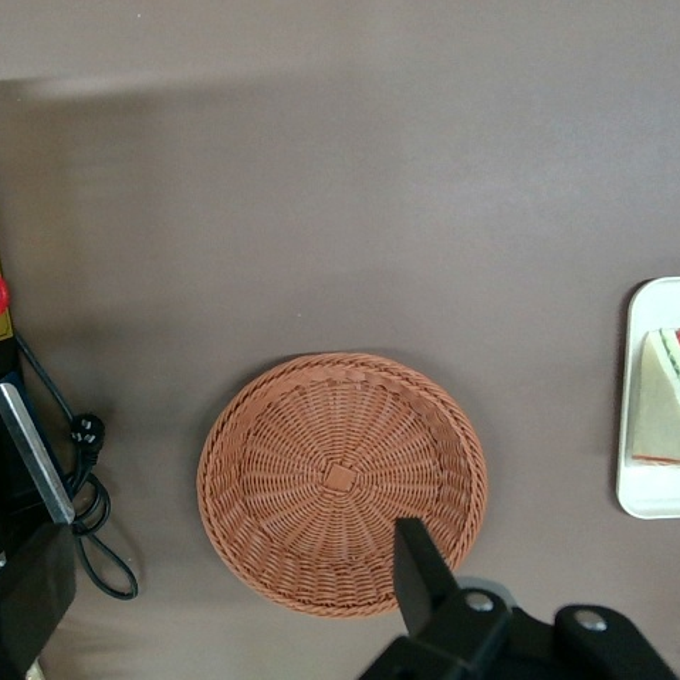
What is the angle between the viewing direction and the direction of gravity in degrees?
12 degrees
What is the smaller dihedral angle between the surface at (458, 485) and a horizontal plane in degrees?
58 degrees
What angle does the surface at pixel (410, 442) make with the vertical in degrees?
89 degrees
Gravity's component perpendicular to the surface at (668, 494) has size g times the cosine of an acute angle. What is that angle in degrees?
1 degree
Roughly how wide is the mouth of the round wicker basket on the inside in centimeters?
27 cm
